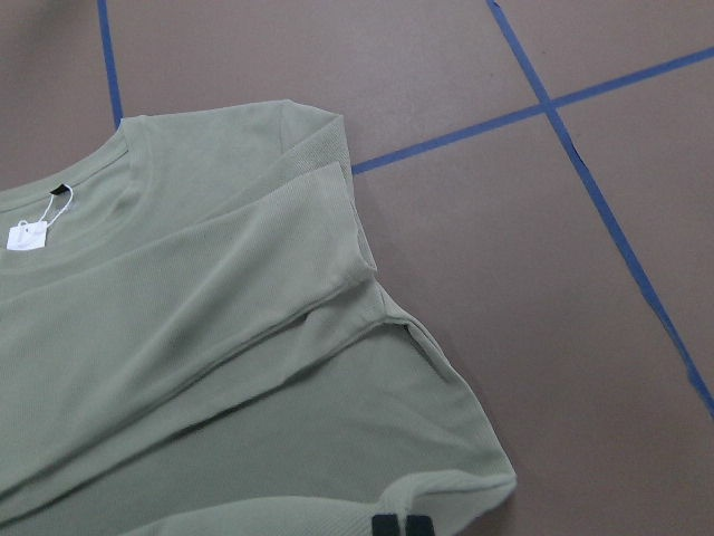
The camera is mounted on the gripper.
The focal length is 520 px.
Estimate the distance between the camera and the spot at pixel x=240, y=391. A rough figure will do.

16 inches

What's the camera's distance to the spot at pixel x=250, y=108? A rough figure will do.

20 inches

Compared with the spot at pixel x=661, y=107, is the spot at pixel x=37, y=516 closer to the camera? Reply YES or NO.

YES

